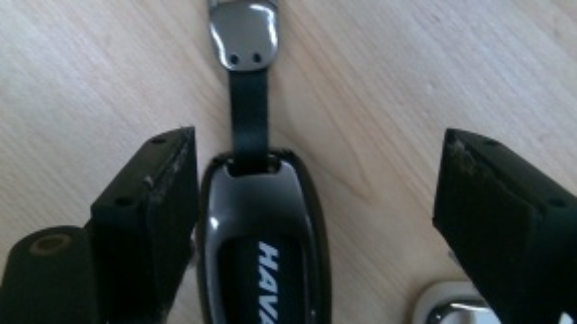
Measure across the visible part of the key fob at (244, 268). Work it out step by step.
True span ≈ 3.8 cm
Opposite edges: (199, 270), (327, 265)
Apparent span = √((327 - 199)² + (270 - 265)²) = 128 px
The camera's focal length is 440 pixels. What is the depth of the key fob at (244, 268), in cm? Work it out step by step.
Depth = focal length · true span / apparent span = 440 · 3.8 / 128 = 13.1 cm
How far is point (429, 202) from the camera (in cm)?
14.6
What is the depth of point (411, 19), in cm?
13.7
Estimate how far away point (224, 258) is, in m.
0.13
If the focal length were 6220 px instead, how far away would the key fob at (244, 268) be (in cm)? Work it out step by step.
Depth = focal length · true span / apparent span = 6220 · 3.8 / 128 = 184.7 cm
